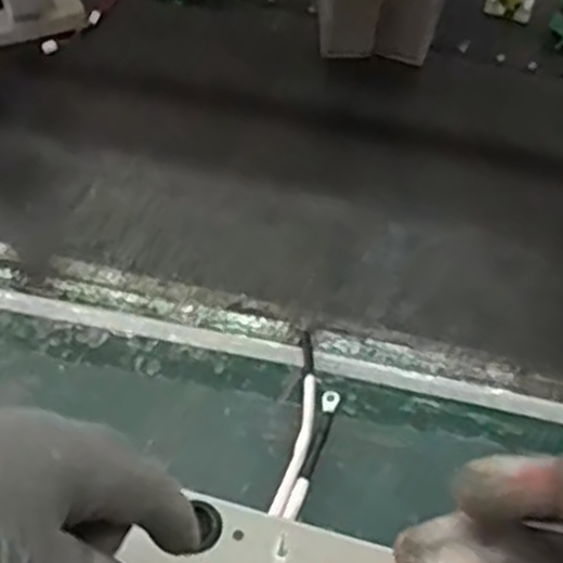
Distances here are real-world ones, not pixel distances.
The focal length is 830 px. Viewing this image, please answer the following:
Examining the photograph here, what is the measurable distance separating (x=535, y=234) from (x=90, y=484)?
0.60 metres

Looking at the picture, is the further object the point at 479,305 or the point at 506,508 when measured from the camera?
the point at 479,305

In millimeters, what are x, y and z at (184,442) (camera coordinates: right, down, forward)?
(-72, 120, 622)

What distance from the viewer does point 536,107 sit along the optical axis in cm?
95.2

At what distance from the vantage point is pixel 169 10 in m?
1.00

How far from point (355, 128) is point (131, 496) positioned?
646 millimetres

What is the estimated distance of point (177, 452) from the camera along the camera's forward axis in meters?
0.61

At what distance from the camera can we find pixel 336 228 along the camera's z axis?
2.556 feet

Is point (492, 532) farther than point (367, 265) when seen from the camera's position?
No

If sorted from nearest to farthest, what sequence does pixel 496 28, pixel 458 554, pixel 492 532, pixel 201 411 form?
pixel 458 554 < pixel 492 532 < pixel 201 411 < pixel 496 28

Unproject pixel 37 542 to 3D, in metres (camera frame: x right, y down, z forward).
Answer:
(-0.083, 0.089, 0.285)

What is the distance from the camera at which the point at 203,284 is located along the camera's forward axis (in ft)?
2.38

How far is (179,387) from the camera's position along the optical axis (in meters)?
0.66

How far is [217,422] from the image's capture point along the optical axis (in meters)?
0.64

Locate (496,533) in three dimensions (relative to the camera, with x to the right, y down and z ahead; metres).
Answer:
(0.057, 0.067, 0.223)

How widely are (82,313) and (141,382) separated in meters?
0.09

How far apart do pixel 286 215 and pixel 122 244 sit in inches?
6.06

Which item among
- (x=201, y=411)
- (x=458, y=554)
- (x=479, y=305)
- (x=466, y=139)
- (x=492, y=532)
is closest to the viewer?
(x=458, y=554)

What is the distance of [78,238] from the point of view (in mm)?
739

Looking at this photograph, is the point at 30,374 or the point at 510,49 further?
the point at 510,49

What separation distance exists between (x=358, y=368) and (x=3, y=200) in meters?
0.36

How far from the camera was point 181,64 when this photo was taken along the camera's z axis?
915 millimetres

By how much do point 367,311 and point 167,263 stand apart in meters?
0.18
